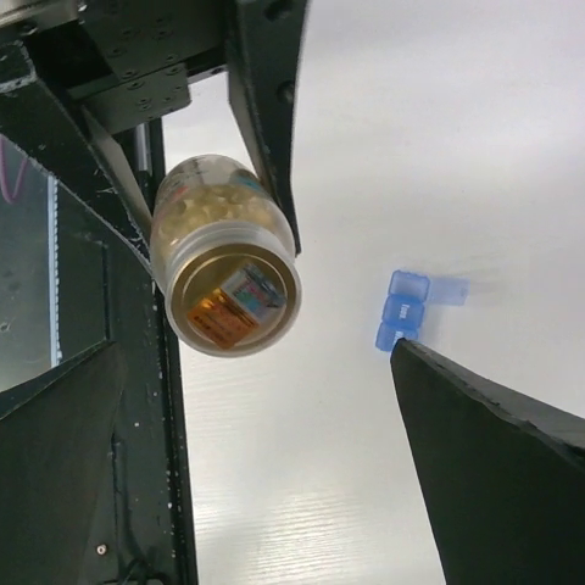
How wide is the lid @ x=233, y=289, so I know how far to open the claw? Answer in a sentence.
From the image, the width of the lid @ x=233, y=289 is estimated at 3.9 cm.

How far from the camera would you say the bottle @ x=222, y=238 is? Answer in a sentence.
The z-distance from the camera to the bottle @ x=222, y=238 is 13.8 cm.

